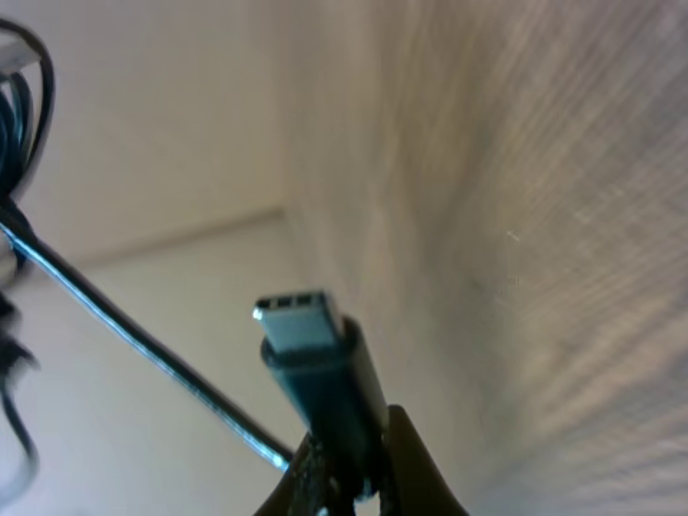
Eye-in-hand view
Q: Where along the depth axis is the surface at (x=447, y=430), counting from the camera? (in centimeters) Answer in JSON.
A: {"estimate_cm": 37.9}
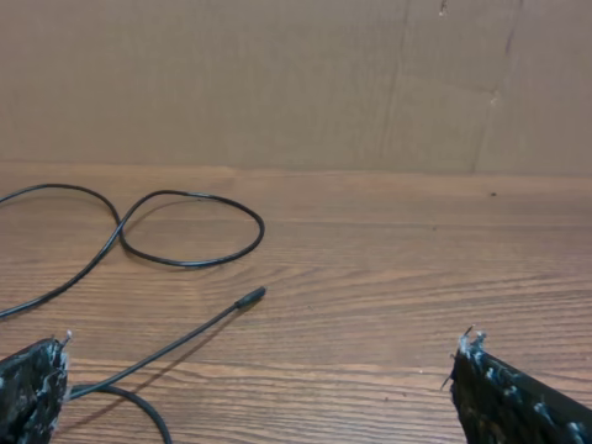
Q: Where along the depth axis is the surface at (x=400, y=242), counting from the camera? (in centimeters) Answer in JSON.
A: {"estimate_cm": 45.7}
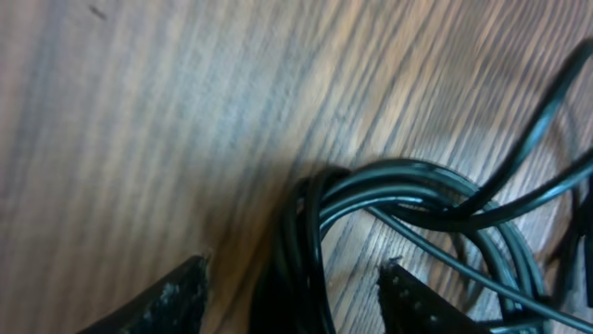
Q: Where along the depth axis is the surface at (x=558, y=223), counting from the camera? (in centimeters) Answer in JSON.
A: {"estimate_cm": 13.8}
